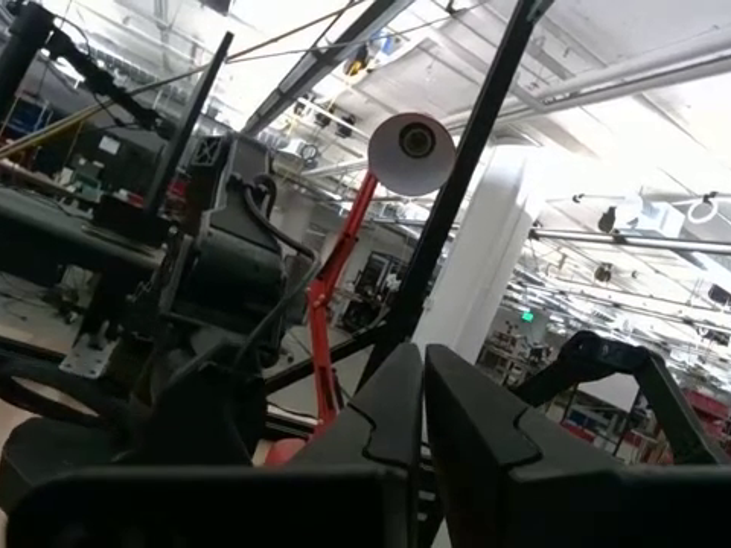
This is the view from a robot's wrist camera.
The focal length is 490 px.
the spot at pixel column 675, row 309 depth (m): 5.3
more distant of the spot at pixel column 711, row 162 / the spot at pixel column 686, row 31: spot at pixel column 711, row 162
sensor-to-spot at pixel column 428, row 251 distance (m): 0.9
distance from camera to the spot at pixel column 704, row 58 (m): 2.7
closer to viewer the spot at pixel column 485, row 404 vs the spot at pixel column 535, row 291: spot at pixel column 485, row 404
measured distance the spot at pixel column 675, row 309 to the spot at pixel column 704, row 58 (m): 3.3
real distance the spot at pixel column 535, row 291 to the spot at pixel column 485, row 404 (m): 6.1
